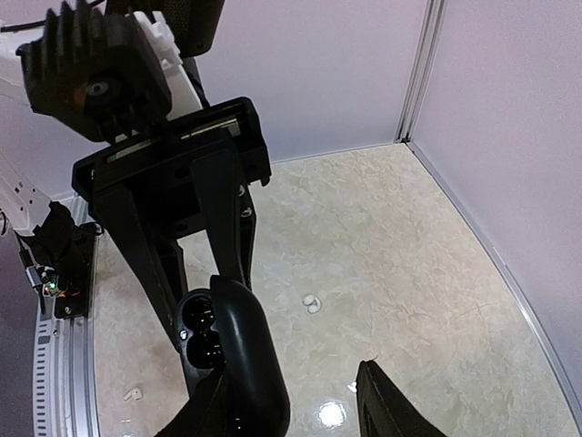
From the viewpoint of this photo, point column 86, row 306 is 42.1 centimetres away.
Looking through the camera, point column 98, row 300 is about 43.5 centimetres away.
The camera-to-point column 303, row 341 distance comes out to 41.3 centimetres.
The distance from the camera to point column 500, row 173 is 48.2 centimetres.
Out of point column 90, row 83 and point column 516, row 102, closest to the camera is point column 90, row 83.
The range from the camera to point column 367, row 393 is 7.9 centimetres.
